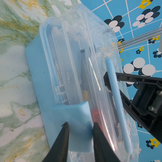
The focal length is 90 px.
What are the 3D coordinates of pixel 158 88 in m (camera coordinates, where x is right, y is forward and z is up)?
(0.099, 0.117, -0.009)

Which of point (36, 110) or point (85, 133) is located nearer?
point (85, 133)

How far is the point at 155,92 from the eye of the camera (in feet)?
0.391

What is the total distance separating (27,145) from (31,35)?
0.594 ft

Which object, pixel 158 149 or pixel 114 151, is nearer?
pixel 114 151

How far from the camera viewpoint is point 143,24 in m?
0.549

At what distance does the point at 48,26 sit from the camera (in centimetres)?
10.8

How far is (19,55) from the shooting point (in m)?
0.153

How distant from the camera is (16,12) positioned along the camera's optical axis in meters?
0.157

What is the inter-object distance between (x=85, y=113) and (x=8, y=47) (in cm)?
15.3

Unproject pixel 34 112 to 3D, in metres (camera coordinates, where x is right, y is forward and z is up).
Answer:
(-0.082, 0.161, -0.051)

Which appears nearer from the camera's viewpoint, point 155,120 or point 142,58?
point 155,120

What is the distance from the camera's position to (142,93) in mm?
134

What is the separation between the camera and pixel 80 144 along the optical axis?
9.7 centimetres

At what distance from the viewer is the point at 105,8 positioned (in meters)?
0.436

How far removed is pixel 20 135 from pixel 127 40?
0.811m

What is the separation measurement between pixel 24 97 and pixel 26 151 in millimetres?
78
